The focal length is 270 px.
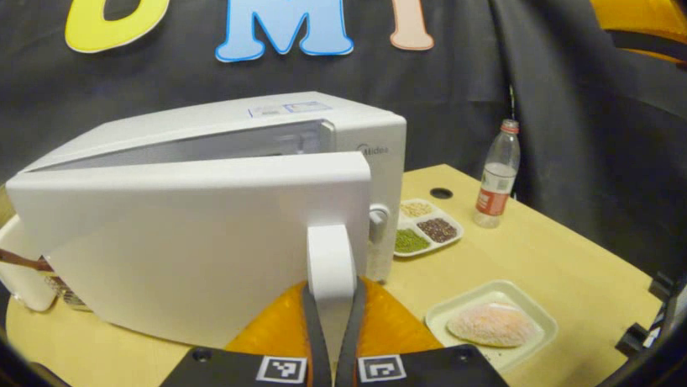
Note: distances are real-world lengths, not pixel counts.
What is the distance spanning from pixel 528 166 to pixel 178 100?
3.532 feet

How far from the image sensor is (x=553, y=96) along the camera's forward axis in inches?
25.19

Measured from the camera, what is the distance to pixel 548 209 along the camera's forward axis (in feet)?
2.47

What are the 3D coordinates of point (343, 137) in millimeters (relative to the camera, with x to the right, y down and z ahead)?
(1, -57, 239)

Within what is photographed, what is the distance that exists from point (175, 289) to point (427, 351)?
0.17m

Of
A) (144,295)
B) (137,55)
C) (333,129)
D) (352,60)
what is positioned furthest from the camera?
(352,60)

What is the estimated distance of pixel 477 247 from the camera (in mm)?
464

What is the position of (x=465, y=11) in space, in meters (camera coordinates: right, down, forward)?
(0.458, -0.727, 0.683)

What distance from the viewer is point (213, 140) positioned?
8.39 inches

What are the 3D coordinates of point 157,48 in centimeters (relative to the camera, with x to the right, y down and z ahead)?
(-43.0, -36.5, 41.9)

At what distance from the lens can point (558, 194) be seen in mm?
726

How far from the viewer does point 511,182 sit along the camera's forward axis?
451 millimetres

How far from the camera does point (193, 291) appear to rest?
156mm

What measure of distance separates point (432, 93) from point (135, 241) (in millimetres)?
908

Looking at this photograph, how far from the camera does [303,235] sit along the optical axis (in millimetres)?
148

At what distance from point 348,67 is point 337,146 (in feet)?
1.77

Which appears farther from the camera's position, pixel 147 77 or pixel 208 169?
pixel 147 77

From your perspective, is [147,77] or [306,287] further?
[147,77]

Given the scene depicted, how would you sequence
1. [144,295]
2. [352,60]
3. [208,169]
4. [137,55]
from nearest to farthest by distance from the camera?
[208,169]
[144,295]
[137,55]
[352,60]

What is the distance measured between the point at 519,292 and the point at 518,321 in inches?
2.56

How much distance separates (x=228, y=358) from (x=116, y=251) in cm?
13.8

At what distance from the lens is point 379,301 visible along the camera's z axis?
117 mm

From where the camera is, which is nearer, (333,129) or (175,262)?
(175,262)
